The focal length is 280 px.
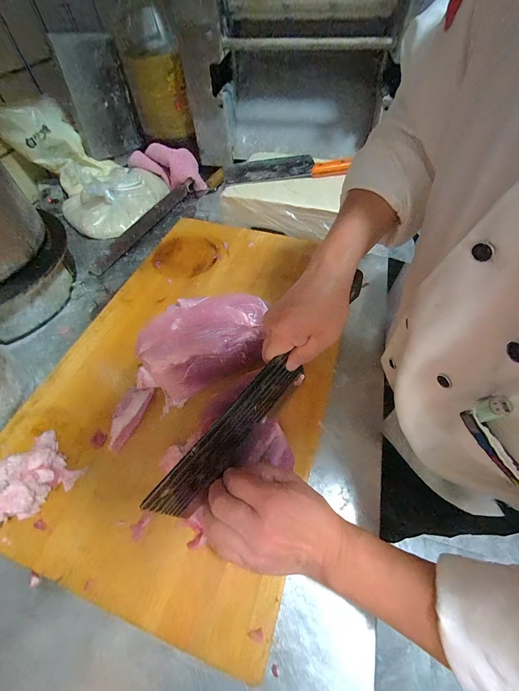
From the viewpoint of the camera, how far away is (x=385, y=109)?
569mm

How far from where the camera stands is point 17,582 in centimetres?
27.9

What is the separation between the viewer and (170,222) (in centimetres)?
59.6

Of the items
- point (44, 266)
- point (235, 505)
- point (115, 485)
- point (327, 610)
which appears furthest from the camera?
point (44, 266)

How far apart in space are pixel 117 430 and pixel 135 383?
0.197 feet

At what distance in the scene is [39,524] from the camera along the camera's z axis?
0.921 feet

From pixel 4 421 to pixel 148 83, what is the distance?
0.691 meters

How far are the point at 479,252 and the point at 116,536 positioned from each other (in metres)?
0.397

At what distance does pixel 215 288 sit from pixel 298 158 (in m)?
0.352

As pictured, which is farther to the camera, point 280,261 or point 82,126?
point 82,126

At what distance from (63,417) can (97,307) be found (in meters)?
0.205

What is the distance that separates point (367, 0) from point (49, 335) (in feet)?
2.559

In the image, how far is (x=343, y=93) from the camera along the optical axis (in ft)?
1.934

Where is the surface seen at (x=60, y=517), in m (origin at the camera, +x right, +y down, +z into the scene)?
(-0.206, 0.178, 0.285)

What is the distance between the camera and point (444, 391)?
0.865 ft

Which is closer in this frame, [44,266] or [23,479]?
[23,479]

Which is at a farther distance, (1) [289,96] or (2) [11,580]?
(1) [289,96]

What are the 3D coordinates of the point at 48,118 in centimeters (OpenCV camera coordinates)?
(-42.1, -45.3, 55.0)

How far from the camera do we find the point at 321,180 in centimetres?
51.5

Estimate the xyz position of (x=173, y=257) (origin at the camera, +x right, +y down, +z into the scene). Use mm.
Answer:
(-154, -158, 495)

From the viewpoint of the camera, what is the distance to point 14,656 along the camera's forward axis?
0.247 meters

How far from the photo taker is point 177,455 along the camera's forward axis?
300mm

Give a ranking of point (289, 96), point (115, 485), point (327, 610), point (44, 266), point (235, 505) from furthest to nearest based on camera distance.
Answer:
1. point (289, 96)
2. point (44, 266)
3. point (115, 485)
4. point (327, 610)
5. point (235, 505)
